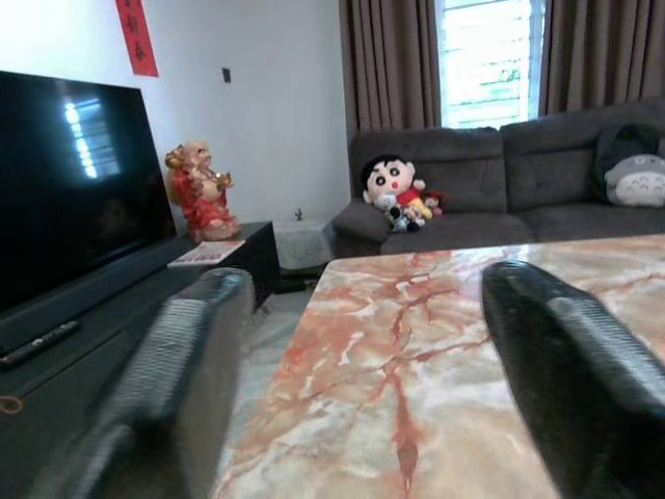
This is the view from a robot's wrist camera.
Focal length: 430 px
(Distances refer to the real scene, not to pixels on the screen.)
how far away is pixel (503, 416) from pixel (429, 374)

about 9.0 cm

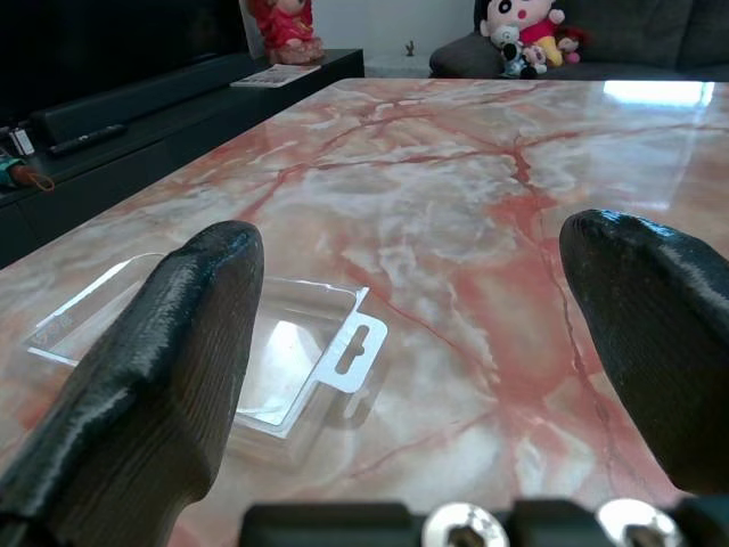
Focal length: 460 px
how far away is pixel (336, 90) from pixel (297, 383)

about 61.4 cm

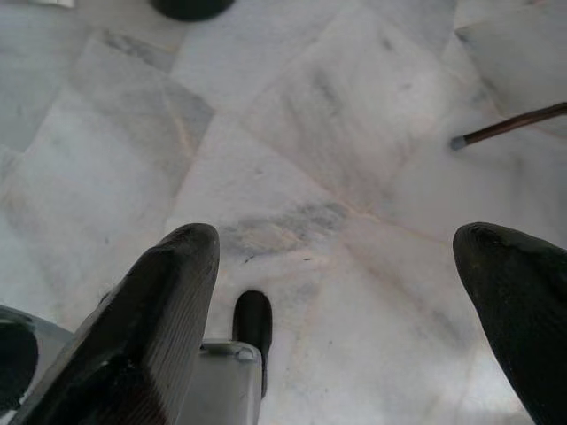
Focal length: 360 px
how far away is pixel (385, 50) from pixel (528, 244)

about 79.4 cm

